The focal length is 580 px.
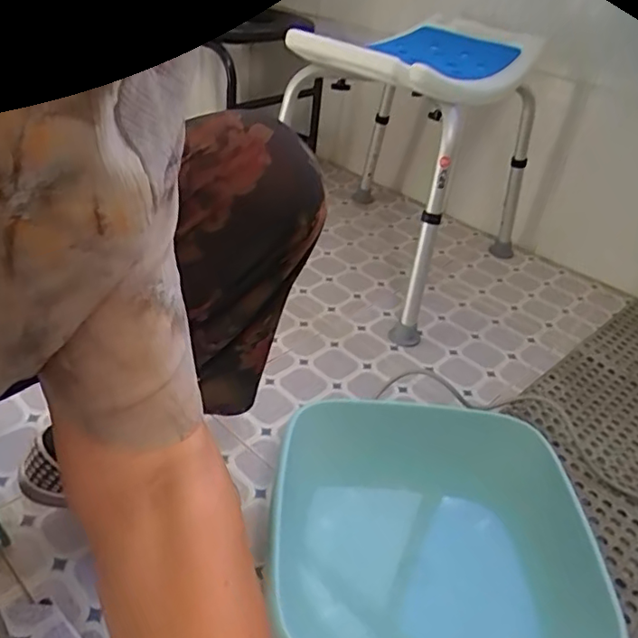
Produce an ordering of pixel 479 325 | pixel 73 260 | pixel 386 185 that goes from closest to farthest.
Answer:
pixel 73 260
pixel 479 325
pixel 386 185

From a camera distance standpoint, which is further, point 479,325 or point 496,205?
point 496,205

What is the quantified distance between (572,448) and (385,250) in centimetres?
65.9

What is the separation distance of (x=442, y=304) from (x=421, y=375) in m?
0.313

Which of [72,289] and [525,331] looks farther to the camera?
[525,331]

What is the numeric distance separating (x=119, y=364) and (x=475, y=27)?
4.189ft

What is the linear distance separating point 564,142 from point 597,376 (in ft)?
2.002

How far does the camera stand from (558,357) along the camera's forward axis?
1.088 m

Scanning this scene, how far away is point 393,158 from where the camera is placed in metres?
1.633

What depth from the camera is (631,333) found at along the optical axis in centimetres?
127.8

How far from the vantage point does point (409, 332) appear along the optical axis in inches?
42.15

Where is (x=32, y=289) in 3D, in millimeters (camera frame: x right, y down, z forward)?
(-112, -11, 227)

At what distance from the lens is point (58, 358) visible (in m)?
0.259

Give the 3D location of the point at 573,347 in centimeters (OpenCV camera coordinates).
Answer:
(48.6, 5.4, 110.7)

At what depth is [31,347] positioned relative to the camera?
0.246m

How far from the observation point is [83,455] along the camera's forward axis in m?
0.287

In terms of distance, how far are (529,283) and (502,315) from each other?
19.9cm

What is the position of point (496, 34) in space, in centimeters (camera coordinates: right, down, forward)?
(37.0, -59.2, 120.7)

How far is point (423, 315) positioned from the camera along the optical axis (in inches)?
44.71

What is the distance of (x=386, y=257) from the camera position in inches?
53.14

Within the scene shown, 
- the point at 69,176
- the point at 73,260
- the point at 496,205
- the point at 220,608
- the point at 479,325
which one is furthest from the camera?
the point at 496,205

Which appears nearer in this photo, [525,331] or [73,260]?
[73,260]

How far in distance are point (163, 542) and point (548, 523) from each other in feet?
1.556
